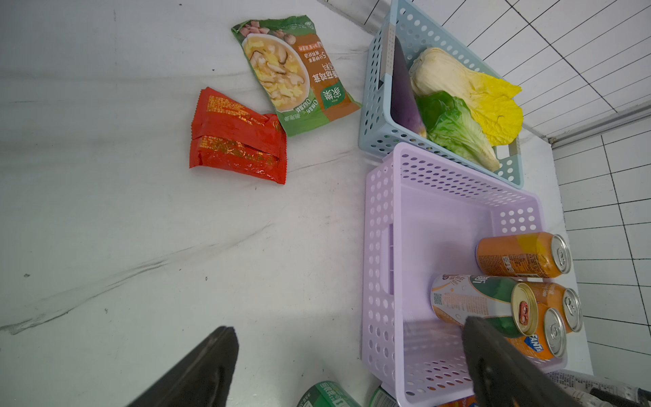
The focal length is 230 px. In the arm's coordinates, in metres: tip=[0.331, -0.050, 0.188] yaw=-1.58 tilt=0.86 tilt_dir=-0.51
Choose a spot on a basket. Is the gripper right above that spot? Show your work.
Basket: pixel (437, 205)
Where the gripper would land: (254, 295)
Error right in the image ≈ 0.292 m
Error up in the image ≈ 0.124 m
Image right, in the arm's axes = (cos(yaw), sin(yaw)) = (cos(-1.58), sin(-1.58)) = (-0.009, -1.000)
Image up, in the arm's axes = (-sin(yaw), cos(yaw)) = (1.000, -0.009)
Move = error right × image right + error up × image up = 0.292 × (-0.009, -1.000) + 0.124 × (1.000, -0.009) = (0.121, -0.293) m
Goal = tip + move = (0.331, -0.050) + (0.121, -0.293) = (0.452, -0.343) m
Length of the move = √(0.121² + (-0.293)²) = 0.317 m
Lined up (within 0.02 m)? 0.317 ≥ 0.02, so no
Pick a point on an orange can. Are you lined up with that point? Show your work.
Orange can: pixel (527, 255)
Where the gripper would land: (254, 295)
Error right in the image ≈ 0.363 m
Error up in the image ≈ 0.043 m
Image right, in the arm's axes = (cos(yaw), sin(yaw)) = (cos(-1.58), sin(-1.58)) = (-0.009, -1.000)
Image up, in the arm's axes = (-sin(yaw), cos(yaw)) = (1.000, -0.009)
Move = error right × image right + error up × image up = 0.363 × (-0.009, -1.000) + 0.043 × (1.000, -0.009) = (0.040, -0.363) m
Goal = tip + move = (0.331, -0.050) + (0.040, -0.363) = (0.371, -0.413) m
Length of the move = √(0.040² + (-0.363)²) = 0.365 m
Lined up (within 0.02 m)? 0.365 ≥ 0.02, so no
